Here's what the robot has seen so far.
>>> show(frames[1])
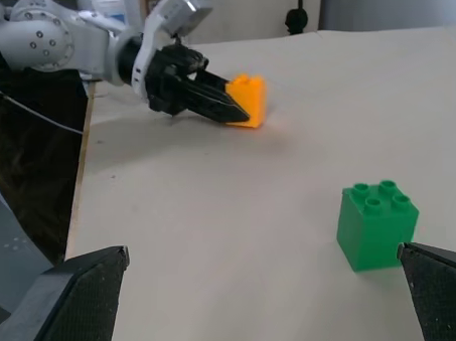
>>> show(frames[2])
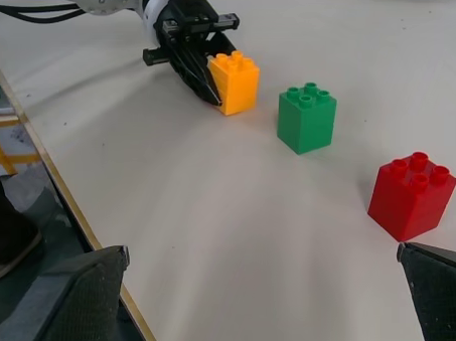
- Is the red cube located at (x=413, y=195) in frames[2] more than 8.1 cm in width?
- no
